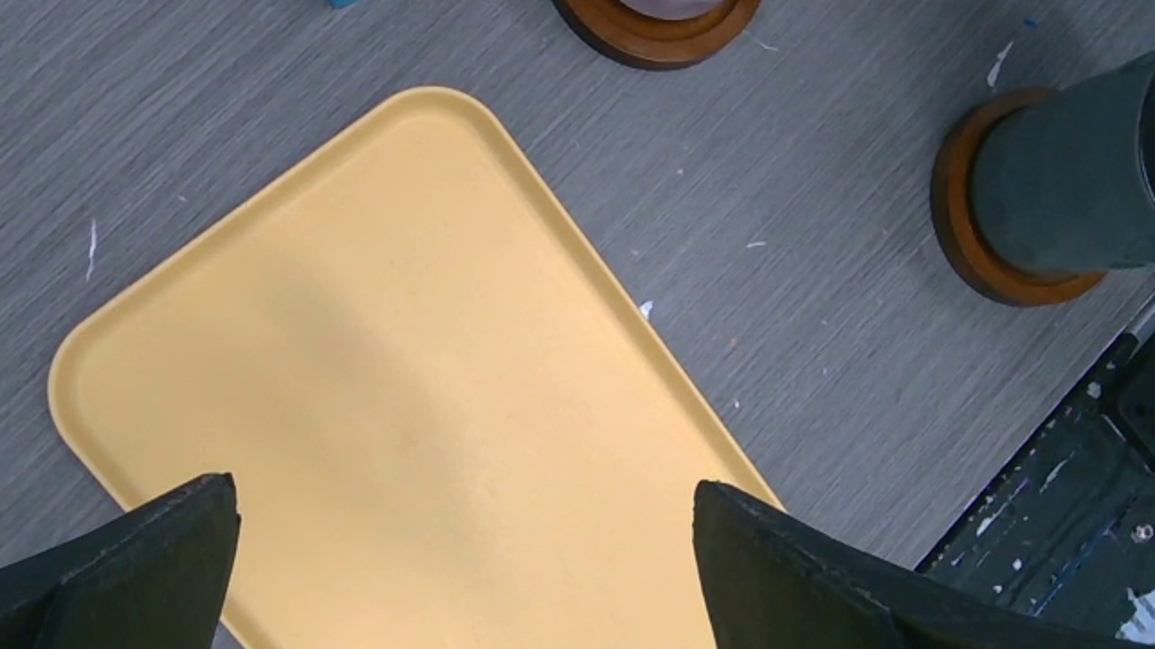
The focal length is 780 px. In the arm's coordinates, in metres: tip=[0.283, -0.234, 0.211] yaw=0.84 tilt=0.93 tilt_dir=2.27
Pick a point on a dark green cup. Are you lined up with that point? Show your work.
Dark green cup: pixel (1103, 177)
Spot straight below the gripper: (390, 459)
Error right in the image: about 0.282 m
Error up in the image: about 0.114 m
Image right, in the arm's axes = (cos(yaw), sin(yaw)) = (cos(0.84), sin(0.84)) = (0.667, 0.745)
Image up, in the arm's axes = (-sin(yaw), cos(yaw)) = (-0.745, 0.667)
Move = error right * image right + error up * image up = 0.282 * (0.667, 0.745) + 0.114 * (-0.745, 0.667) = (0.103, 0.286) m
New position = tip + move = (0.283, -0.234) + (0.103, 0.286) = (0.386, 0.052) m
Distance to move = sqrt(0.103^2 + 0.286^2) = 0.304 m
Lined up (within 0.02 m)? 0.304 >= 0.02, so no
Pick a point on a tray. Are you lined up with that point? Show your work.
Tray: pixel (388, 350)
Spot straight below the gripper: (390, 459)
Error right in the image: about -0.002 m
Error up in the image: about 0.048 m
Image right, in the arm's axes = (cos(yaw), sin(yaw)) = (cos(0.84), sin(0.84)) = (0.667, 0.745)
Image up, in the arm's axes = (-sin(yaw), cos(yaw)) = (-0.745, 0.667)
Move = error right * image right + error up * image up = -0.002 * (0.667, 0.745) + 0.048 * (-0.745, 0.667) = (-0.037, 0.031) m
New position = tip + move = (0.283, -0.234) + (-0.037, 0.031) = (0.246, -0.203) m
Distance to move = sqrt((-0.037)^2 + 0.031^2) = 0.048 m
Lined up (within 0.02 m)? 0.048 >= 0.02, so no
